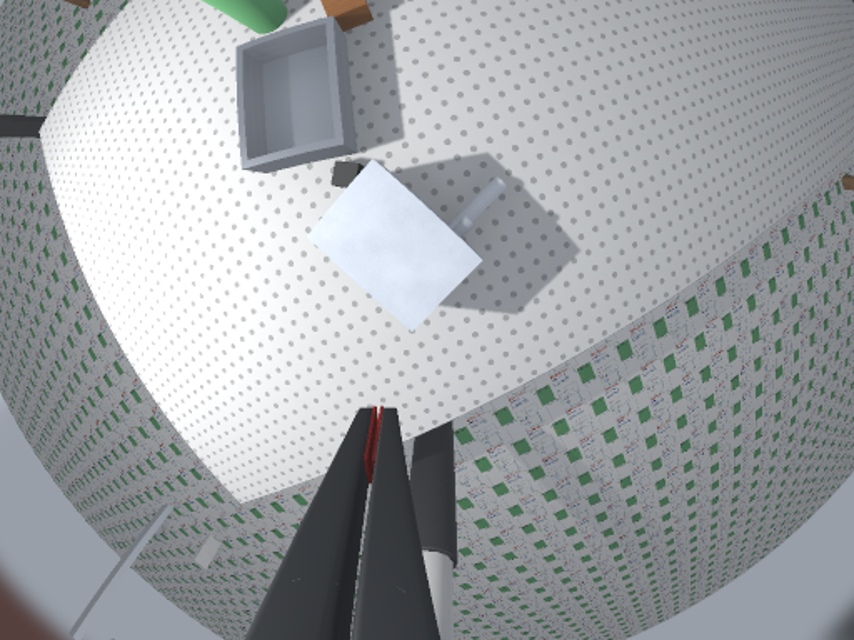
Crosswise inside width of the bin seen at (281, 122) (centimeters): 8.5
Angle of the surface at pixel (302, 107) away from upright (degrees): 90
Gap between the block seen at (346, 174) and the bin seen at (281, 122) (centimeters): 0.7
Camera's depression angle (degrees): 73
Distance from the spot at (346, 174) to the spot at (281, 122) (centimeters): 9.8
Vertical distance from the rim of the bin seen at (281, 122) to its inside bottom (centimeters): 4.3
